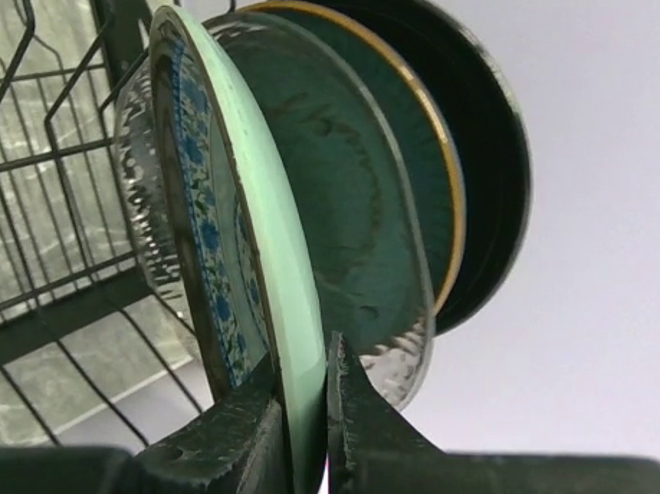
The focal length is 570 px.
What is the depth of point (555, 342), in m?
0.36
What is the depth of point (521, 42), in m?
0.31
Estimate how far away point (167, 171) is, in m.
0.19
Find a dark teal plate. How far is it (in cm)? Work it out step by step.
Pixel: (330, 128)
Endpoints: (276, 18), (417, 384)
Size in the image = sqrt((417 - 276)^2 + (384 - 18)^2) = 392 px
True size ≈ 12.0 cm
Depth = focal length * true size / size in the image = 570 * 12.0 / 392 = 17.4 cm
